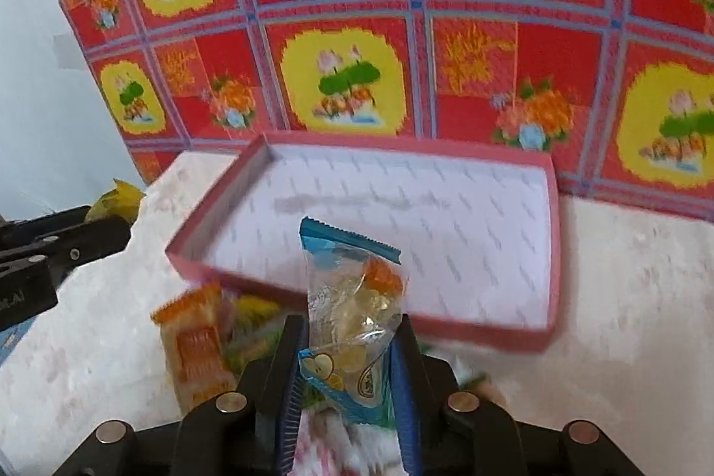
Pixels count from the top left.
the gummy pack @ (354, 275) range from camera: 12.0 cm
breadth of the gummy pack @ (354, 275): 2.6 cm
